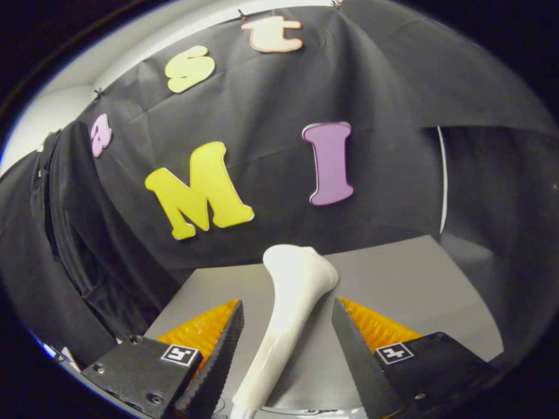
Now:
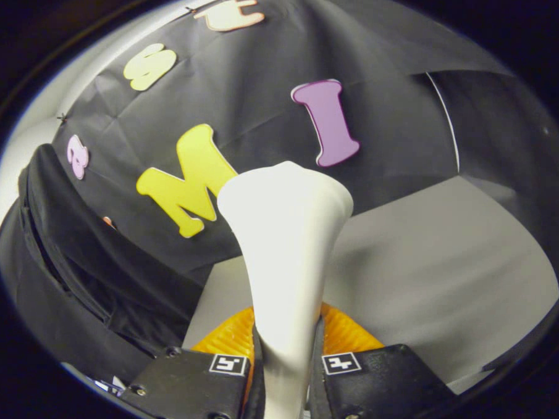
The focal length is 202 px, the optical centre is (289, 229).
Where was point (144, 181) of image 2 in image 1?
[154, 178]
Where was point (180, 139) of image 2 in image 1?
[195, 149]
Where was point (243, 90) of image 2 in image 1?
[263, 119]
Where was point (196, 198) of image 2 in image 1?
[195, 207]
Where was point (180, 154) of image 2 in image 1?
[192, 163]
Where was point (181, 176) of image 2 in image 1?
[188, 184]
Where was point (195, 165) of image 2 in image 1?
[202, 177]
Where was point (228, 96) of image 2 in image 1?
[248, 121]
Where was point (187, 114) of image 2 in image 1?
[208, 128]
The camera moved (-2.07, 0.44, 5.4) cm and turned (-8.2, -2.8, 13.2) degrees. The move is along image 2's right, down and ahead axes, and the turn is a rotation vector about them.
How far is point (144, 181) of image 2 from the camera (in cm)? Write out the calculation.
Same point in image 1: (154, 178)
Lens distortion: too large to triangulate
Depth ≈ 49.8 cm
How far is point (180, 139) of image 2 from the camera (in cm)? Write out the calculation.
Same point in image 1: (195, 149)
Lens distortion: too large to triangulate
Depth ≈ 44.0 cm
